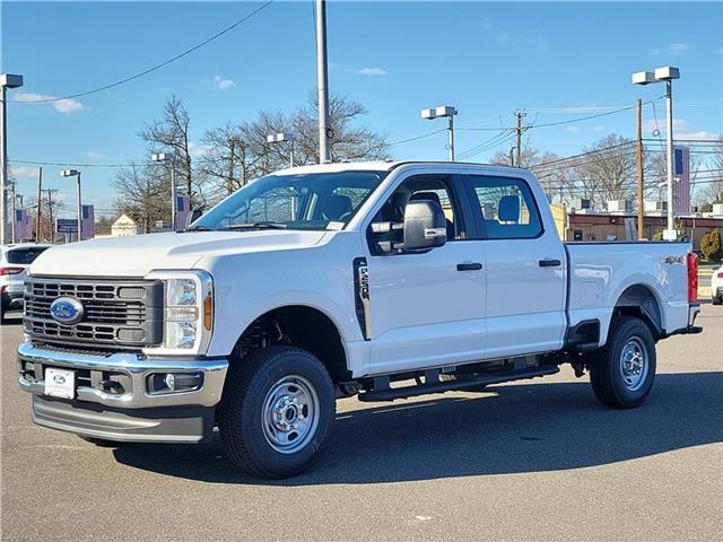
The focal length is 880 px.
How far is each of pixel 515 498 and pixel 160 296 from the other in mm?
2510

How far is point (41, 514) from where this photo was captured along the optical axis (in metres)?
5.09

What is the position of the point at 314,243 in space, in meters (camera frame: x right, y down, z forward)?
(-0.32, -0.19, 6.07)

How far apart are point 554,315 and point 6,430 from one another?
4807mm

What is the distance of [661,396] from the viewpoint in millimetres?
9281

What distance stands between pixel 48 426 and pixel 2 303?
1455cm

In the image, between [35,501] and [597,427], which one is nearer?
[35,501]

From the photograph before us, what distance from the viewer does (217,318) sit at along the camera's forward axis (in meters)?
5.40

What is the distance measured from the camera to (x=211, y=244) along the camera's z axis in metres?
5.76

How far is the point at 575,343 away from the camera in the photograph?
8031mm

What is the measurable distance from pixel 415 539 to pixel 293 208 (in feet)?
9.95

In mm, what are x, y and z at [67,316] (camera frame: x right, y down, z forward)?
(-1910, 297, 5723)

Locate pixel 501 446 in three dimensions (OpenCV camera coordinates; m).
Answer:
(1.09, 1.38, 6.92)

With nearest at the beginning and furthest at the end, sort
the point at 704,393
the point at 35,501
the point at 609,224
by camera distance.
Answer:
the point at 35,501 < the point at 704,393 < the point at 609,224

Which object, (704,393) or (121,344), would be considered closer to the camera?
(121,344)

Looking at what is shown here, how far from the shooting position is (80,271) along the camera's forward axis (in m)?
5.74

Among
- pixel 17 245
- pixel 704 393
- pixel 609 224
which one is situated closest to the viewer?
pixel 704 393

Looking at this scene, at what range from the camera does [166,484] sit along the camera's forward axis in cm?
572

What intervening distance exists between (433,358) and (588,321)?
2.03 metres

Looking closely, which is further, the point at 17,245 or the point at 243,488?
the point at 17,245

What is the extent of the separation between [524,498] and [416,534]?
1.00 meters

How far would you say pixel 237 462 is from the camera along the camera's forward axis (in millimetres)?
5703

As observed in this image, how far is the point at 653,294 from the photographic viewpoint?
8.89m
